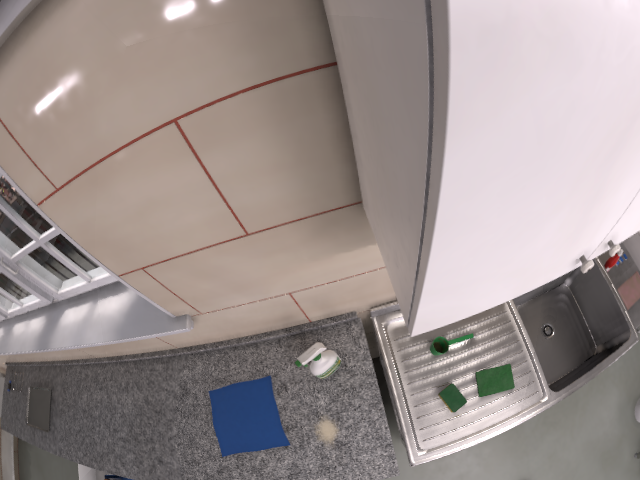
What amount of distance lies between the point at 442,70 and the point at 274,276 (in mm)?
710

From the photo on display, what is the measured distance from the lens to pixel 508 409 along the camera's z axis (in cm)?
75.0

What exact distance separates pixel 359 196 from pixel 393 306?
60.6 centimetres

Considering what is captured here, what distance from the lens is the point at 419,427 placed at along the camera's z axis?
811mm

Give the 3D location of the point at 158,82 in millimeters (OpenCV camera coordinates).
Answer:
(-233, -227, 323)

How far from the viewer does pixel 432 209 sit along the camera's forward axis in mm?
193

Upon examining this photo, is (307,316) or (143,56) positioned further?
(307,316)

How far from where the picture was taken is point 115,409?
0.988 meters

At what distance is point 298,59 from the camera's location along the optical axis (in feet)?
1.138

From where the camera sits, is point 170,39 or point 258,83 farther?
point 258,83

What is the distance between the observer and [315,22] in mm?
306

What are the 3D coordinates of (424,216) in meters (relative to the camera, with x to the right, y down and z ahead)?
(0.083, -0.019, 0.216)

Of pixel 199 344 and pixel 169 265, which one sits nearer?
pixel 169 265

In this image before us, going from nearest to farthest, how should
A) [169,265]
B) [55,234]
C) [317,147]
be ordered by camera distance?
[317,147], [169,265], [55,234]

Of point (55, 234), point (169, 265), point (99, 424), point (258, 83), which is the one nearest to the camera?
point (258, 83)

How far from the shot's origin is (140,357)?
1.115m

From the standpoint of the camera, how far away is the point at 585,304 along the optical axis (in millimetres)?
1024

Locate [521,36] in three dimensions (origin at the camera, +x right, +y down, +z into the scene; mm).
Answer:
(97, -98, 89)

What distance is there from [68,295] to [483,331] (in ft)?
6.104

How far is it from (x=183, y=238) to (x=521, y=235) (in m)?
0.616

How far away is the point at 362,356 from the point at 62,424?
1818 millimetres

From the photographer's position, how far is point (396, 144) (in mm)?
226

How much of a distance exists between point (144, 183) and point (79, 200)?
6.65 inches
